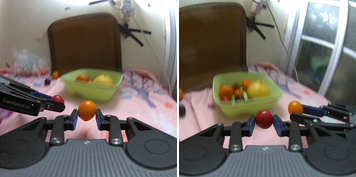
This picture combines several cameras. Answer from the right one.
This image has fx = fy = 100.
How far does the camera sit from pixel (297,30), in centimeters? approx. 52.8cm
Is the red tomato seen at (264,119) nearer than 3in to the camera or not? no
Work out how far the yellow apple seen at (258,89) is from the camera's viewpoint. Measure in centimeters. approx. 25.2cm
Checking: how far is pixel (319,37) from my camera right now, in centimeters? approx. 45.0cm
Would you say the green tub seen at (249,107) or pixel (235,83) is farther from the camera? pixel (235,83)
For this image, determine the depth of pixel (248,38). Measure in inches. approx. 16.8in
